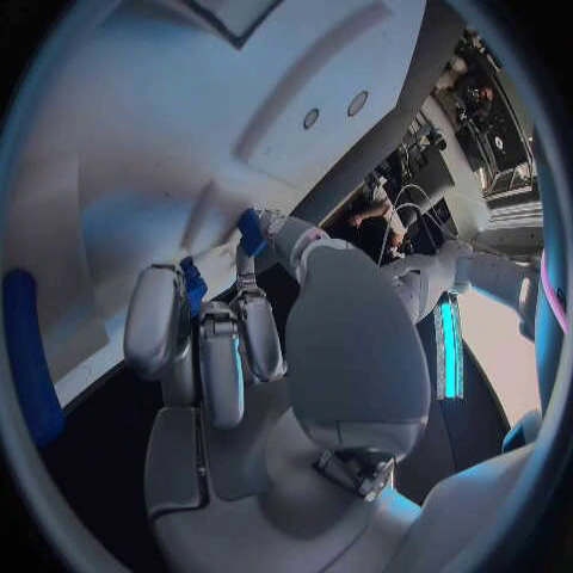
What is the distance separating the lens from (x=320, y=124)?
0.294 feet

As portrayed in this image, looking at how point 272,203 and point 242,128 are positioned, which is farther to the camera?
point 272,203

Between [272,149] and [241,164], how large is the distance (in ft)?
0.07

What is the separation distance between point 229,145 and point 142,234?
5.9 cm

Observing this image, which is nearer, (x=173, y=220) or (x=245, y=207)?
(x=173, y=220)

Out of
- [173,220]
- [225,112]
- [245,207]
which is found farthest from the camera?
[245,207]

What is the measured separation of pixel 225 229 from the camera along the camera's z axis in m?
0.13

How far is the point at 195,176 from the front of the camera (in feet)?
0.22

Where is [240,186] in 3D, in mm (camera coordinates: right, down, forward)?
(-27, -54, 99)

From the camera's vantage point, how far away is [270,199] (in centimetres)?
14.3

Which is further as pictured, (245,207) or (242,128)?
(245,207)

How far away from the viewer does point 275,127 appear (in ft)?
0.23

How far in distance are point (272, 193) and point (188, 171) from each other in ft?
0.29

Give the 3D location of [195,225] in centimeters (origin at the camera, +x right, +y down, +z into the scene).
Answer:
(-5.6, -3.2, 9.5)

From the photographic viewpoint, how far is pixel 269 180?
0.12m

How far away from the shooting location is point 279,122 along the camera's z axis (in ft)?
0.23

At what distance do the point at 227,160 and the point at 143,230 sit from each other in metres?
0.05

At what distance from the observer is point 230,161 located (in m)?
0.08

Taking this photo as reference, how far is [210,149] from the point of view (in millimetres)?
62

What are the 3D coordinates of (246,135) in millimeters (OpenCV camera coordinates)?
(-17, -62, 68)

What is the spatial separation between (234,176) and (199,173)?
0.02 m

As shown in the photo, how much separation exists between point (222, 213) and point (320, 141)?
0.09m

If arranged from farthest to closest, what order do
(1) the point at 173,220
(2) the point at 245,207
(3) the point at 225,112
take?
(2) the point at 245,207 → (1) the point at 173,220 → (3) the point at 225,112
